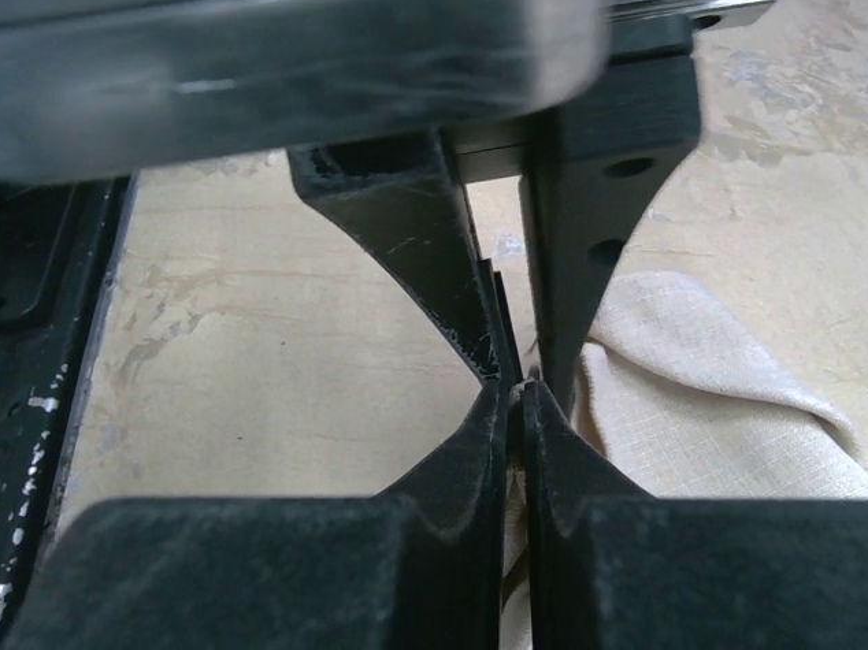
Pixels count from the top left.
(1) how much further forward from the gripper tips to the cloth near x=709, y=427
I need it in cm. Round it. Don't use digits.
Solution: three centimetres
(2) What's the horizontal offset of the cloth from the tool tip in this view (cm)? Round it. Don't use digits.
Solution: right: seven centimetres
